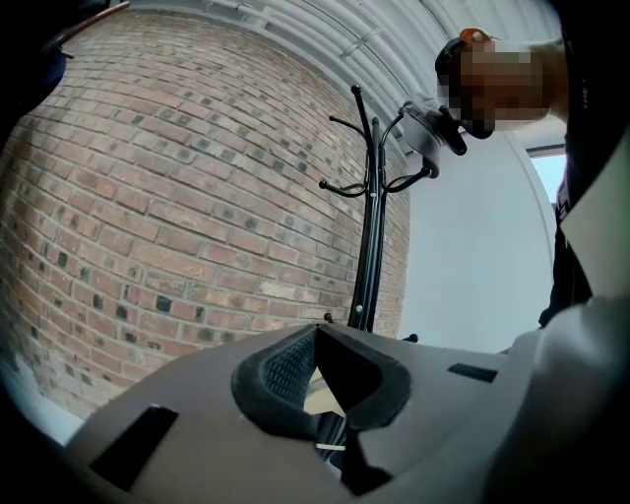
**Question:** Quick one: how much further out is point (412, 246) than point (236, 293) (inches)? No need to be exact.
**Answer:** 28 in

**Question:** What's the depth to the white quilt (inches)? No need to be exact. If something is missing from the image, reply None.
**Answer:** None

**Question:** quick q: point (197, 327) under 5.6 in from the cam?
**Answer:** no

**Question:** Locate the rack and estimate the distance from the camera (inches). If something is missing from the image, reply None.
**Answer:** (371, 227), 12 in

